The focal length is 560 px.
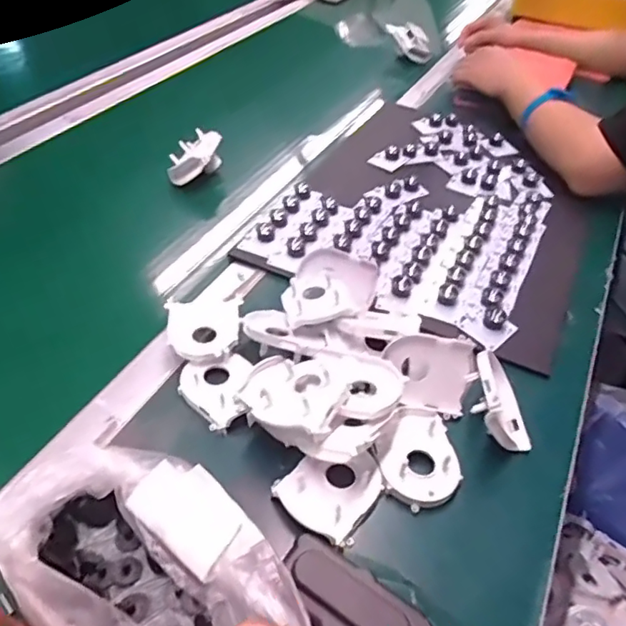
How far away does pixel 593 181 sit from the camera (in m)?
0.754

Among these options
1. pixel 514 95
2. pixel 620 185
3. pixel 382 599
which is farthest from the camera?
pixel 514 95

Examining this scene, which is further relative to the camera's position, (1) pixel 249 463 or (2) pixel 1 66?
(2) pixel 1 66

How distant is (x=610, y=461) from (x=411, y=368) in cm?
40.1

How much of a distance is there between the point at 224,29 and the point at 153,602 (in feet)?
3.574

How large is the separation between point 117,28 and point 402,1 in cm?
113.8

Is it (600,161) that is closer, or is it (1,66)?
(600,161)

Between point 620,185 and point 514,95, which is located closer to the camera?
point 620,185

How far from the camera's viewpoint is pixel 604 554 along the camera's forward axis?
79.9 centimetres

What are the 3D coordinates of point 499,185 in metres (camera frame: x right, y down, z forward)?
(0.257, -0.176, 0.771)

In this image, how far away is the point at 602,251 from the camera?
2.212 ft

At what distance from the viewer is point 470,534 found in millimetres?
426

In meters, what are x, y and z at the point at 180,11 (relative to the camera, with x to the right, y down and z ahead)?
(-0.490, -1.113, 2.060)

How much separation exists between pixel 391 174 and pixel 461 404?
15.47 inches

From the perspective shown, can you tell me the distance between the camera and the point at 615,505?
0.760m

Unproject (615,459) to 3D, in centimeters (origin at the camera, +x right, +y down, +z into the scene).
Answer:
(39.2, 19.0, 72.3)

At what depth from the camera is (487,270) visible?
62.6 cm

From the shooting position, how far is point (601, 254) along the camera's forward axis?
2.194 ft

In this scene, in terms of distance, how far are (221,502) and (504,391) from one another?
0.270 metres

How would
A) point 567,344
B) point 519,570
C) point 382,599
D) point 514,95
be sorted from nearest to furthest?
point 382,599, point 519,570, point 567,344, point 514,95

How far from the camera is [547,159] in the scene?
0.817 meters

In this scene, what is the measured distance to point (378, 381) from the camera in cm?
47.5

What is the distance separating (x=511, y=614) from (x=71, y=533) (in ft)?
1.036
